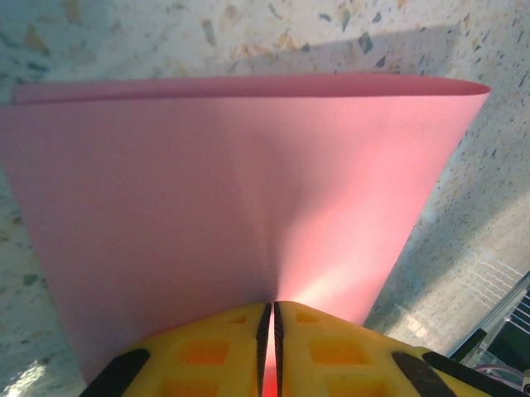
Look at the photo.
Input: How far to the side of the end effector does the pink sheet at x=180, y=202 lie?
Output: Left by 0.6 inches.
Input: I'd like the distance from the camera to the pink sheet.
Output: 2.2 inches.
